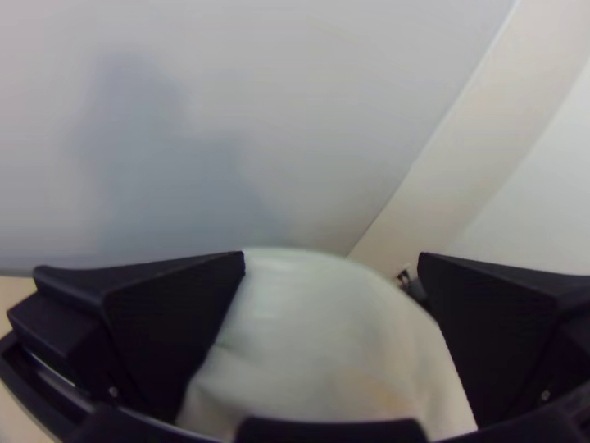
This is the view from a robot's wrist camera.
Camera distance of the surface at (x=524, y=175) in cm? Number only.
96.7
What is the depth value of the surface at (x=528, y=150) in cm? Number only.
91.8
closer to camera: the surface at (x=194, y=335) or the surface at (x=529, y=84)?
surface at (x=194, y=335)
